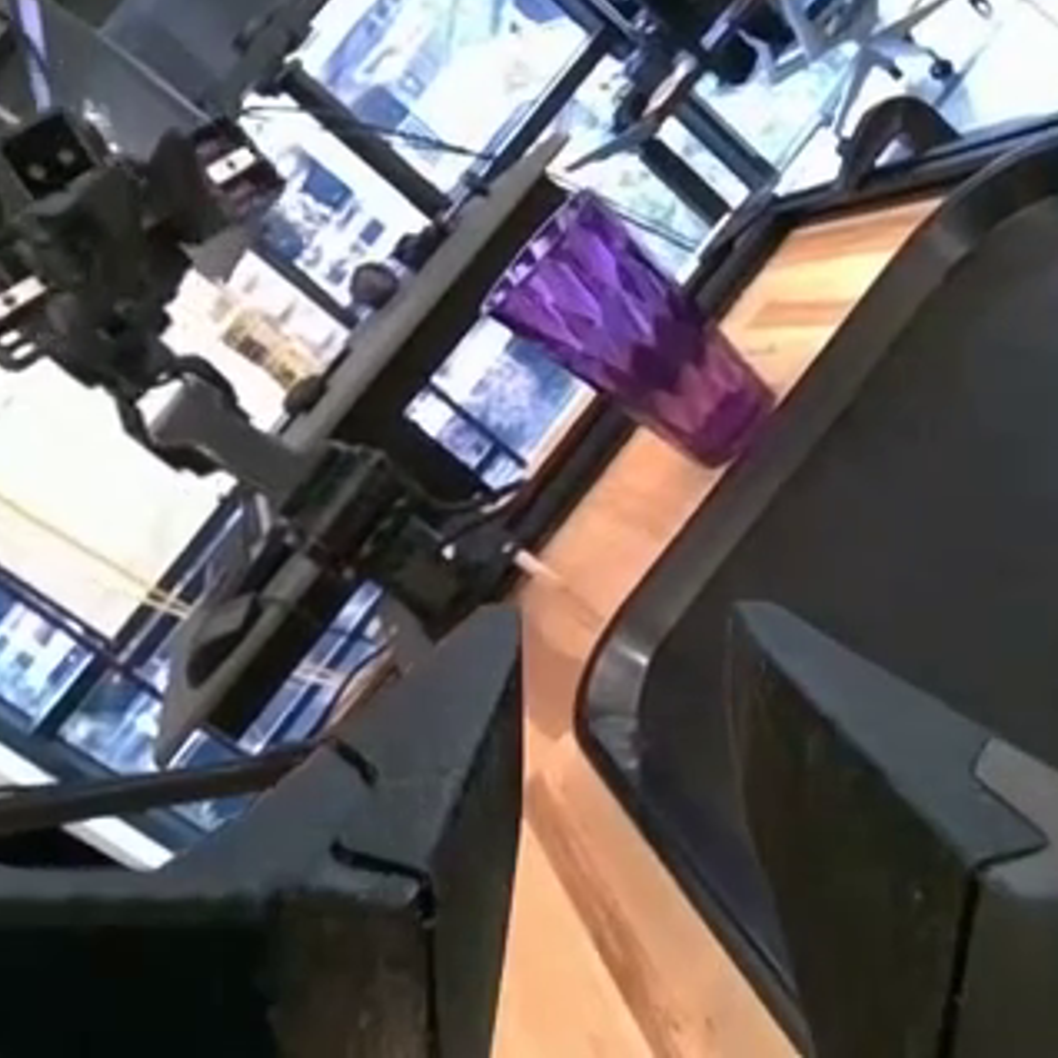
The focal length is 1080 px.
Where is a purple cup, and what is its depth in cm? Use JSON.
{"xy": [587, 297], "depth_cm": 57.5}
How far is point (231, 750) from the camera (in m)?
1.118
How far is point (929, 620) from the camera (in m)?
0.382
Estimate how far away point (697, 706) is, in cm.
46.5
